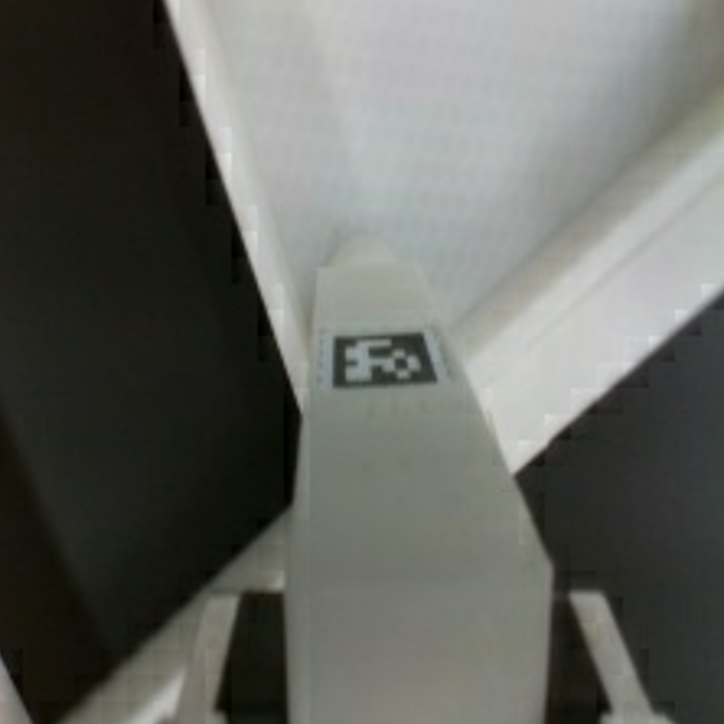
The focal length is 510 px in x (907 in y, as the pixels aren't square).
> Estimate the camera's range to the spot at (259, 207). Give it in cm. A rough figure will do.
Its depth is about 16 centimetres.
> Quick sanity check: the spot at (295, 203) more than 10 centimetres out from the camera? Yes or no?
Yes
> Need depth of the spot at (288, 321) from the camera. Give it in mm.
Close to 160 millimetres.
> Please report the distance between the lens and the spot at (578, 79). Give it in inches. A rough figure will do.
Depth: 7 inches.
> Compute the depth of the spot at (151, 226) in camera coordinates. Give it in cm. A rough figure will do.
I'd say 18 centimetres.
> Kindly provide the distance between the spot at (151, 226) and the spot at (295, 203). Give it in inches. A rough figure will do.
roughly 2 inches
